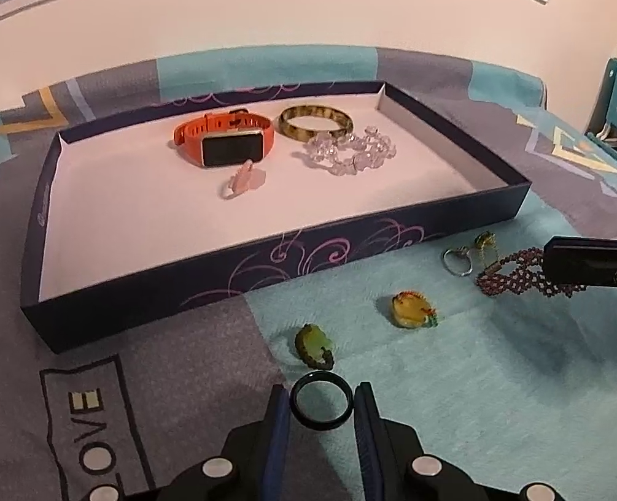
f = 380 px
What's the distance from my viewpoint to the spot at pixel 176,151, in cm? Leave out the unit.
26.1
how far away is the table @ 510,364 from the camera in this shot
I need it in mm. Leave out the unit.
154
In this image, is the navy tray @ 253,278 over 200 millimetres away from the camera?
no
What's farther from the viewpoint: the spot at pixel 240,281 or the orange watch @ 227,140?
orange watch @ 227,140
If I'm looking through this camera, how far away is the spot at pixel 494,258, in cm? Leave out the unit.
20.7
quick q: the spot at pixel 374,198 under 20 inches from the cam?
yes
